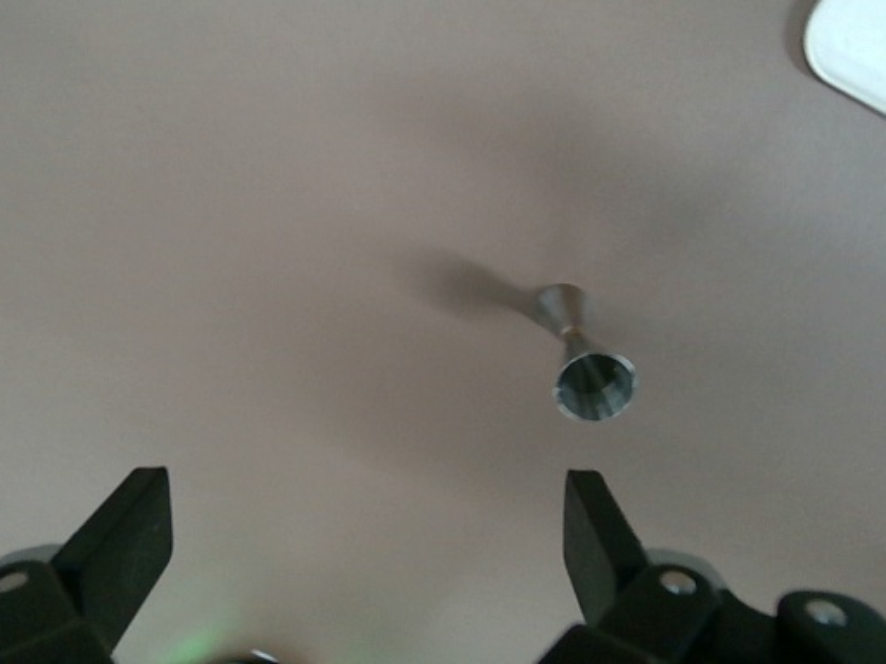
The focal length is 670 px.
- What forward distance along the tool axis separates the fingertips from the small steel cone-shaped cup at (596, 386)? Answer in a sentence.
- The small steel cone-shaped cup at (596, 386) is 24.0 centimeters ahead.
- How far left or right should I steer the arm to line up with the small steel cone-shaped cup at (596, 386)? Answer in a sentence.
- I'd say 12.2 centimeters right.
